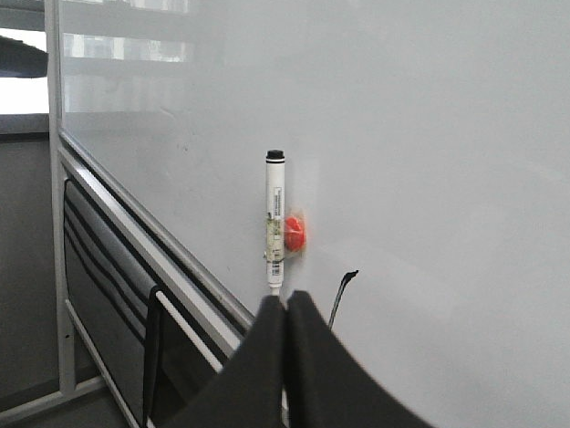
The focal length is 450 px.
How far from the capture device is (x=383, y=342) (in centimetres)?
32.5

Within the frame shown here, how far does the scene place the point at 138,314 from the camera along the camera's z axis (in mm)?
673

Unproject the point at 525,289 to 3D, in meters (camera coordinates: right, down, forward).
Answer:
(0.128, 0.040, 0.240)

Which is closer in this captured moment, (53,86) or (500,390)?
(500,390)

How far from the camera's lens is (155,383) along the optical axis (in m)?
0.69

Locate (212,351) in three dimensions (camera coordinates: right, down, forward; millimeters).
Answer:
(-84, 161, 529)

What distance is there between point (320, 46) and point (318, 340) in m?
0.28

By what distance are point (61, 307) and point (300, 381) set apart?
1.11 metres

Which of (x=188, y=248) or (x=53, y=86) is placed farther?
(x=53, y=86)

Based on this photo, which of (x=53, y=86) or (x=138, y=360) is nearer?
(x=138, y=360)

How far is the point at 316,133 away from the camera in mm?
340

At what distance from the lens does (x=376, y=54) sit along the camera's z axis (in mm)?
288

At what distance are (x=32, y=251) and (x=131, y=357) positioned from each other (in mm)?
420

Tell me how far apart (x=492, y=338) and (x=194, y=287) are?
35.9 centimetres

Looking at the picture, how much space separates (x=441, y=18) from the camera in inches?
9.86

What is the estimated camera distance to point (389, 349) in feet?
1.05

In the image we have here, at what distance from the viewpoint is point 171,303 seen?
600mm

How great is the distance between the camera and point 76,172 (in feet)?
2.66

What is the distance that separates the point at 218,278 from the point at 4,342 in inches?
31.70

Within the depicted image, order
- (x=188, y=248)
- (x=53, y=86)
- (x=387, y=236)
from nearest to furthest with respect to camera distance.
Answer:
(x=387, y=236)
(x=188, y=248)
(x=53, y=86)

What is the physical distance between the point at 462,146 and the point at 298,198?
0.487ft

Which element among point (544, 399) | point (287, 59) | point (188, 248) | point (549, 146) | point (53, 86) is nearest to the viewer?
point (549, 146)

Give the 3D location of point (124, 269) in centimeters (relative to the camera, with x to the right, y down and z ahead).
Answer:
(-24.8, 8.6, 69.8)
